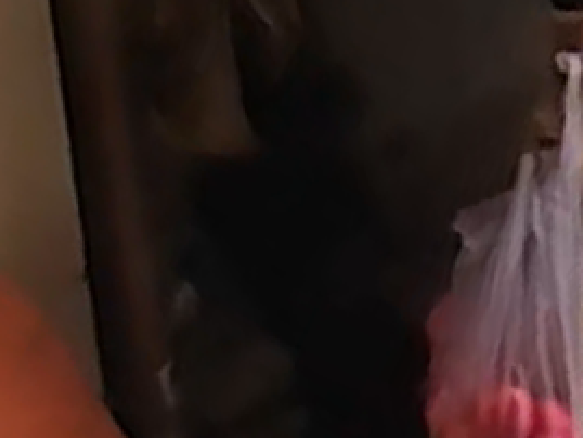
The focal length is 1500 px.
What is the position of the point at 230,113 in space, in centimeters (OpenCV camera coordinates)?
(-6.1, -10.5, 149.5)

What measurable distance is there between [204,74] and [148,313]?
0.911 feet

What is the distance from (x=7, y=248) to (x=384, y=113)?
0.550m

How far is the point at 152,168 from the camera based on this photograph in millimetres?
1526

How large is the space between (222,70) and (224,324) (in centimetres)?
43.1

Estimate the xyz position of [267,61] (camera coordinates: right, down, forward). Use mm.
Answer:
(-24, -154, 1466)

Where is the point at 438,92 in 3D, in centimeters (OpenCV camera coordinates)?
(16.7, -14.4, 170.3)

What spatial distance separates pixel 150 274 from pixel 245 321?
0.263 m

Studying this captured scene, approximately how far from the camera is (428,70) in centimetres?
169.3

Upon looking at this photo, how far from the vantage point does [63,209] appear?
52.43 inches

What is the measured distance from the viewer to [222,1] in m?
1.472

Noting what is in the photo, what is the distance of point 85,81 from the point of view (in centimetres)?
141.7

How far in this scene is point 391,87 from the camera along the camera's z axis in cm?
171.2

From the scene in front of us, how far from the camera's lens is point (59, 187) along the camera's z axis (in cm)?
132.0

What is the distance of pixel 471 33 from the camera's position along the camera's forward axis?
1676 millimetres

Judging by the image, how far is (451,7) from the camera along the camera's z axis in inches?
65.42
